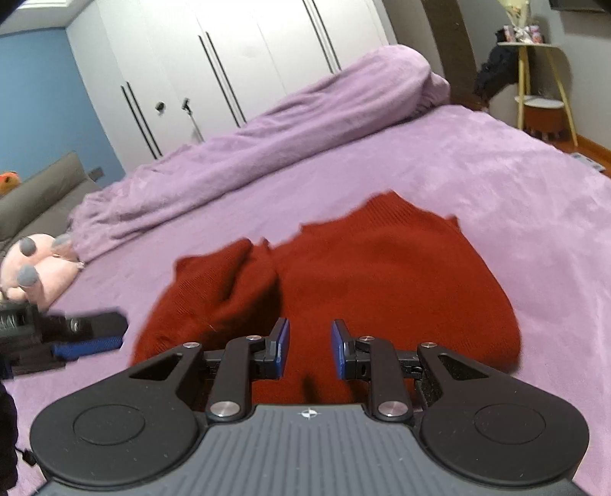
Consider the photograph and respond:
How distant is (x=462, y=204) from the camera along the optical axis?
29.5 centimetres

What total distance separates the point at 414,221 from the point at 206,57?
2.123m

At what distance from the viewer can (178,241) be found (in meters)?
0.565

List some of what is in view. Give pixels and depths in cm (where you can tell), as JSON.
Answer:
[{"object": "pink plush toy", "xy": [34, 267]}, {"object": "garment", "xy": [382, 278], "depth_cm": 22.4}, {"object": "yellow side table", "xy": [522, 86], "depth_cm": 110.3}, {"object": "rolled purple duvet", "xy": [267, 145], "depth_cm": 67.2}]

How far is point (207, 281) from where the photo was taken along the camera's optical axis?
195 millimetres

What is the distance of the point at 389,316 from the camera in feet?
0.635

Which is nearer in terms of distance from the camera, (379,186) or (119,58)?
(379,186)

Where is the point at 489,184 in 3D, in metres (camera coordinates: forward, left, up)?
(0.302, -0.231, 0.099)

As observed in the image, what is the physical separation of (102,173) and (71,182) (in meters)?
0.579

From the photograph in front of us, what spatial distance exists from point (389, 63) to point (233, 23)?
5.128 ft

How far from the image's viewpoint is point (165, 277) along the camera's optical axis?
1.478 ft

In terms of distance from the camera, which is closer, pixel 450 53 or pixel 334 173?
pixel 334 173

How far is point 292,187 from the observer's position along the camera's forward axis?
55.3 cm

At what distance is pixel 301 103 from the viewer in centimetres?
81.4

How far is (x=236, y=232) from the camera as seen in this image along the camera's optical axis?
0.479 metres

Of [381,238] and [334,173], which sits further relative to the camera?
[334,173]

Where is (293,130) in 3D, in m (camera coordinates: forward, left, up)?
(0.675, 0.041, 0.336)

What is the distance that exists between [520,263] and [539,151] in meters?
0.278
